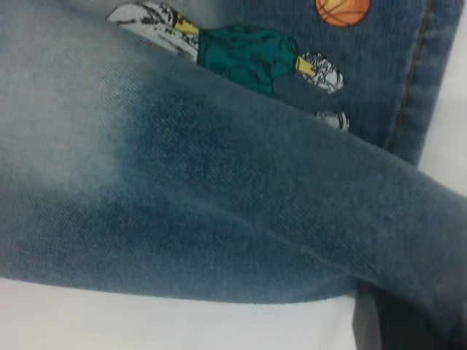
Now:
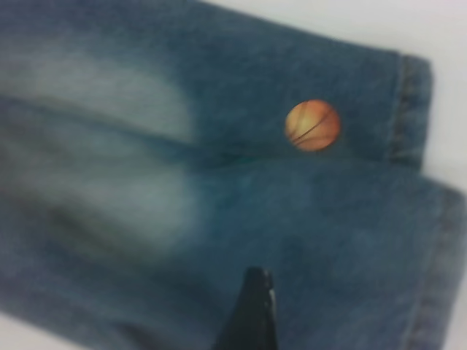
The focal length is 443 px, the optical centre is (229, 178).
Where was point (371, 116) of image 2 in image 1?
[404, 12]
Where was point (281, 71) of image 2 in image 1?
out of view
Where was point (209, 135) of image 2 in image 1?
[232, 24]
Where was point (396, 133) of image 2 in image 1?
[428, 32]
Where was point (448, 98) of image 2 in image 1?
out of view
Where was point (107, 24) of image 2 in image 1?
out of view
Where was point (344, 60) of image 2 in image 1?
out of view
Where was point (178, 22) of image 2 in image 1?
out of view
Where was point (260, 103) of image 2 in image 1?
out of view
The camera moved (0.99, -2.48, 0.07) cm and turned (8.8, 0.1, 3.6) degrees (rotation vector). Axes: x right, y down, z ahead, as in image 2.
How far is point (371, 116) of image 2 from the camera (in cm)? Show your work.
In image 1: (404, 12)
Lens distortion: small
Without the rotation = (404, 12) rotated by (-8.8, -0.1, -3.6) degrees = (387, 76)
Shift in y = 76 - 116 = -40 px
Pixels from centre = 76 - 178 = -102 px
Depth = (focal length * move down - pixels from centre * move ahead) / shift = (443 * (-2.48) - (-102) * 0.07) / (-40) = (-1098.64 - (-7.14)) / (-40) = -1091.5 / (-40) = 27.3 cm
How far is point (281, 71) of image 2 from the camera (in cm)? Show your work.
In image 1: out of view, so can't triangulate
Depth by eye ~ 29.3 cm
